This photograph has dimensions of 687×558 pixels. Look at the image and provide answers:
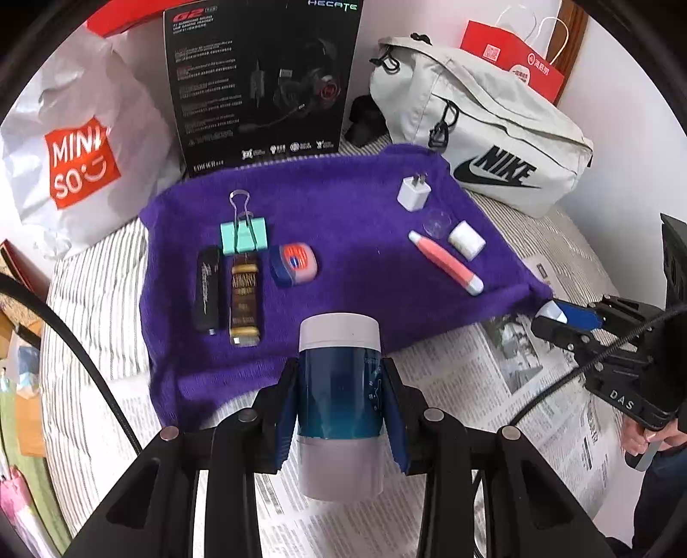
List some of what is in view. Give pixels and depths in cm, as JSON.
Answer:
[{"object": "white roll", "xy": [465, 240], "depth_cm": 23.8}, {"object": "orange-blue tin", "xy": [295, 264], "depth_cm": 20.2}, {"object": "white charger", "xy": [413, 191], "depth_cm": 26.1}, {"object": "green binder clip", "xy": [243, 235], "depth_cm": 21.9}, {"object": "pink pen-like tube", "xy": [445, 262], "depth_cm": 23.5}, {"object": "purple towel", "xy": [343, 214], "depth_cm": 26.3}]

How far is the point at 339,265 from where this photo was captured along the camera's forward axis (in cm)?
23.0

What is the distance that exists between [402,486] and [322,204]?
0.880ft

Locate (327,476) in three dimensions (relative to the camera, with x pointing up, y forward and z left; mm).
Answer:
(-66, 82, 4)

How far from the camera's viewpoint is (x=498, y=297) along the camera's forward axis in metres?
0.194

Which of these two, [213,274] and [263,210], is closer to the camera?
[213,274]

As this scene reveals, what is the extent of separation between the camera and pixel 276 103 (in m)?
0.238

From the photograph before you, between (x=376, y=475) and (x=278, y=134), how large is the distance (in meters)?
0.347

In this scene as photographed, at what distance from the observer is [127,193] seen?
19.7 cm

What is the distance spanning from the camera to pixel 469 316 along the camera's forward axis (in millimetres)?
190

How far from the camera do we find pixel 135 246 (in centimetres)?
22.2

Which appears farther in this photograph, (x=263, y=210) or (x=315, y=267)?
(x=263, y=210)

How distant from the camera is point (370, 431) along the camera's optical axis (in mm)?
89

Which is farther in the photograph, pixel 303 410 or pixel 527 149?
pixel 527 149

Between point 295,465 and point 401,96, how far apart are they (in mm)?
407

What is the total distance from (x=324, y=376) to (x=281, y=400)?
0.018 metres

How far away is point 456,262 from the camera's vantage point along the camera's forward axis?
235mm

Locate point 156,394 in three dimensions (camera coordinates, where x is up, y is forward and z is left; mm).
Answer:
(-56, 119, 107)
